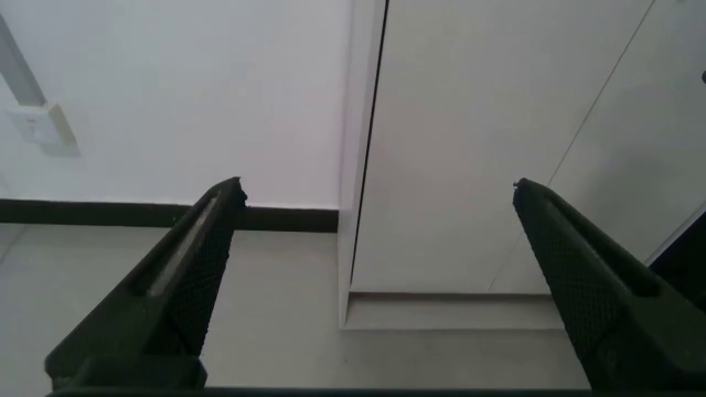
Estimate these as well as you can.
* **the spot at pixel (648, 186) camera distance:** 18.7 in
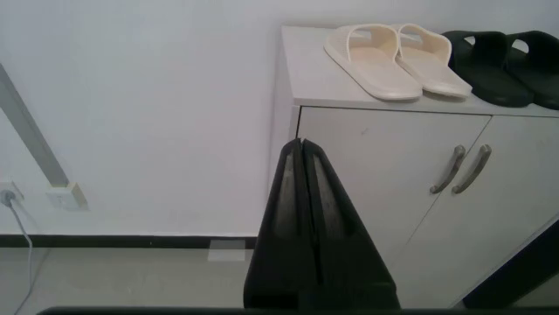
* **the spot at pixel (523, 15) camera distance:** 23.1 in
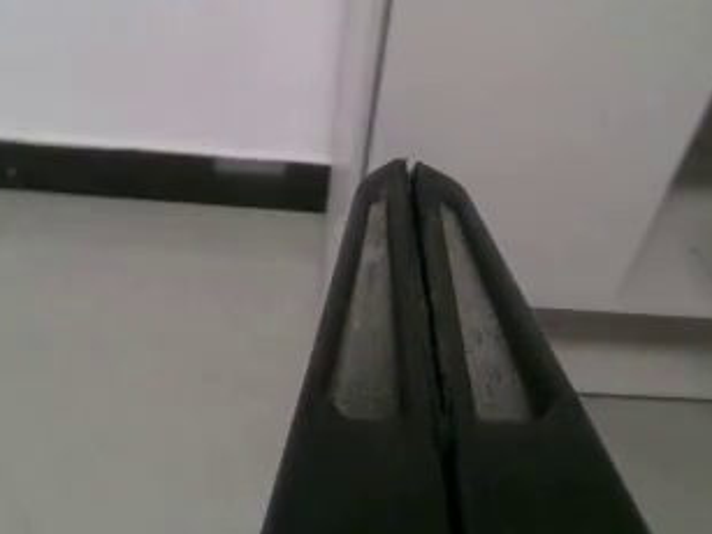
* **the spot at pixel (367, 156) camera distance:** 22.7 in
